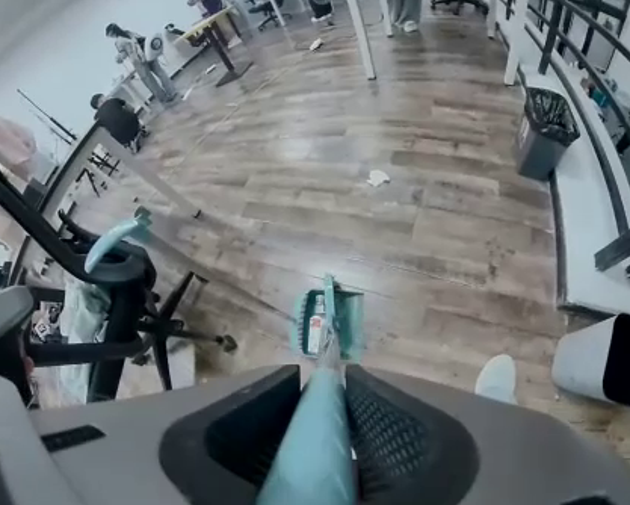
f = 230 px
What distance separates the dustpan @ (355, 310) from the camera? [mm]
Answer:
about 807mm
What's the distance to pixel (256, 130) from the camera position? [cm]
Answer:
about 153cm
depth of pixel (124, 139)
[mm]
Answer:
about 2496mm
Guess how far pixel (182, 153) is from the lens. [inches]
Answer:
about 73in
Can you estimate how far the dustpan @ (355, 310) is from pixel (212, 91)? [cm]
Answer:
about 302cm
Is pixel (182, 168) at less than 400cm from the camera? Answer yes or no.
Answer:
yes
